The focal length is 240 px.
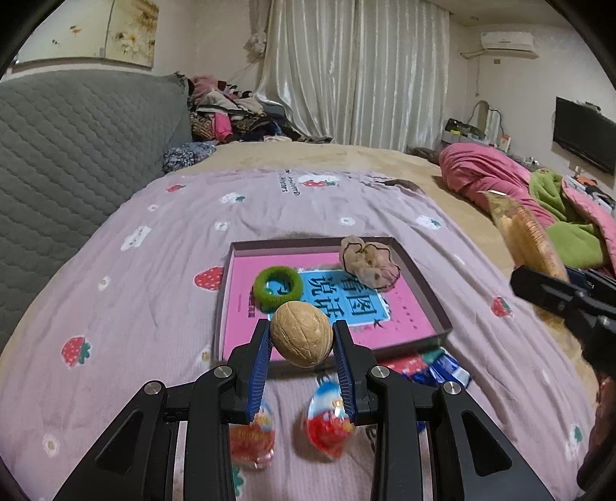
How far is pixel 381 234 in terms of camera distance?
48.3 centimetres

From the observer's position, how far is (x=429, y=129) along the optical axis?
98.64 inches

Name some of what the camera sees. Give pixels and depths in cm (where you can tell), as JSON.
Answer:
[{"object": "walnut", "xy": [301, 339], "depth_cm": 9.9}, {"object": "green ring", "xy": [278, 288]}, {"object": "grey quilted headboard", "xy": [69, 154]}, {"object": "shallow grey tray", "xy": [425, 289], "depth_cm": 34.1}, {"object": "blue snack packet", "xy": [444, 371], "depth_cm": 22.1}, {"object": "beige scrunchie", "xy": [370, 262], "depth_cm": 37.6}]

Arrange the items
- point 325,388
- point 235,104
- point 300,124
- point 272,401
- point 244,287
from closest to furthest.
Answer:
point 325,388 → point 272,401 → point 244,287 → point 235,104 → point 300,124

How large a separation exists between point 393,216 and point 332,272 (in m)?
0.268

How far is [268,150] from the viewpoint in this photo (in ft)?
4.057

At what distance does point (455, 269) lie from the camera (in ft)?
1.353

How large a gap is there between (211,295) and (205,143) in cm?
122.0

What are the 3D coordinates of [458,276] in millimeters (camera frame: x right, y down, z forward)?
(291, 45, 396)

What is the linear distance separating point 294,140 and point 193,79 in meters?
1.054

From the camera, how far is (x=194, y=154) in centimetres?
101.7

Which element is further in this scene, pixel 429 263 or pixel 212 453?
pixel 429 263

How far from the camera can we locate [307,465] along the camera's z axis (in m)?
0.154

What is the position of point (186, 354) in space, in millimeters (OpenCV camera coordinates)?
(-148, 125, 244)

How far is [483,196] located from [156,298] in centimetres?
100.7

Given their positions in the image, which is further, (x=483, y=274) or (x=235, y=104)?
(x=235, y=104)

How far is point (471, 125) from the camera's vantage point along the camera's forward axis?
7.958 ft

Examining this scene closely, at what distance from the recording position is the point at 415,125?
8.082 feet
